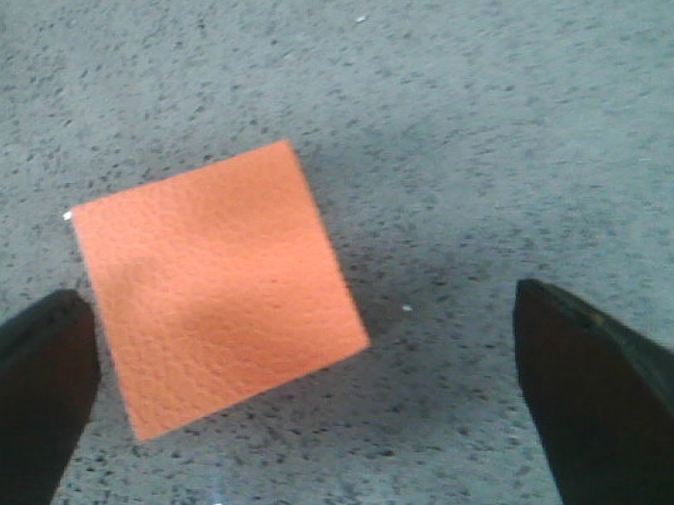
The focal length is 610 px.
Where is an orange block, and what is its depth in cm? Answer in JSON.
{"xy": [219, 287], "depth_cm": 15.2}
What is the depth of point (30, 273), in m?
0.209
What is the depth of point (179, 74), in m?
0.238
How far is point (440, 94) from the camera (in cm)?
24.4
